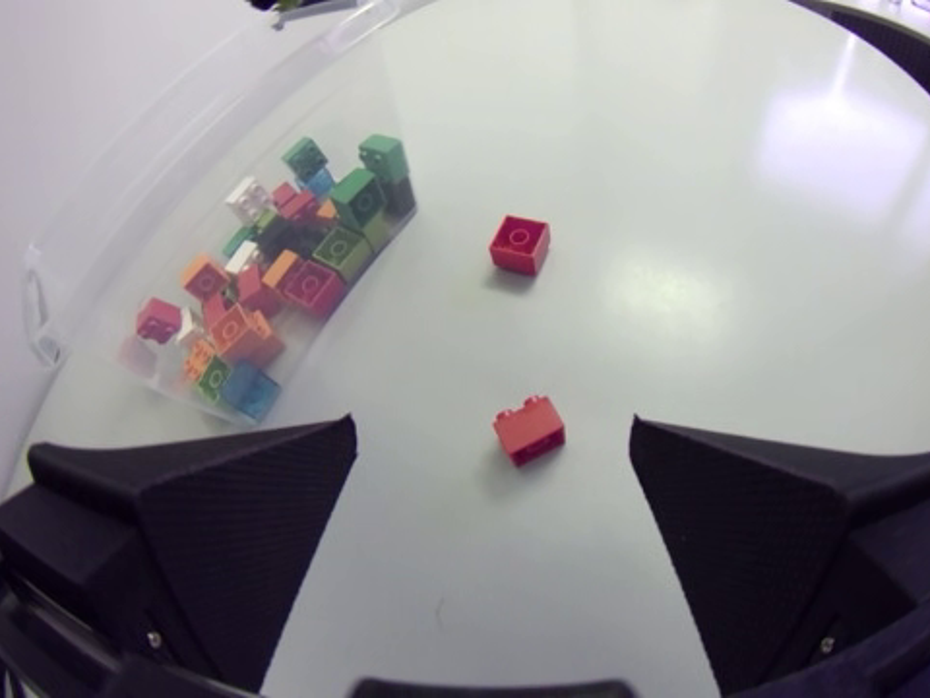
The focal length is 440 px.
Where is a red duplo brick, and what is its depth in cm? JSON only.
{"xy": [529, 427], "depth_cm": 21.3}
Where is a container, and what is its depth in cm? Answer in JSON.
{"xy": [206, 249], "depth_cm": 18.9}
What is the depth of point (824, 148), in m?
0.321
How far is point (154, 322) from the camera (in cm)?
17.4
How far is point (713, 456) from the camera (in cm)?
6.9
